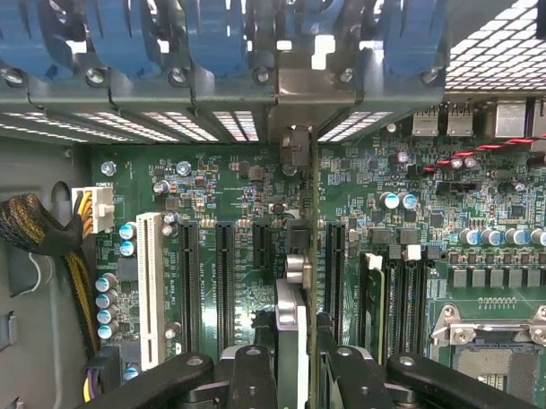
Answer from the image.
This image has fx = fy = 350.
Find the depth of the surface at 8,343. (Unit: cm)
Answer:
14.4 cm.
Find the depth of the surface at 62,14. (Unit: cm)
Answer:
7.8 cm.
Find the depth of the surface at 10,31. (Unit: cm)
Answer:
7.1 cm.
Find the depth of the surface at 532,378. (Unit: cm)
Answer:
20.5 cm.
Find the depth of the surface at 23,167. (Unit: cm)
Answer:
15.3 cm.
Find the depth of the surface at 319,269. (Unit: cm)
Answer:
19.9 cm.
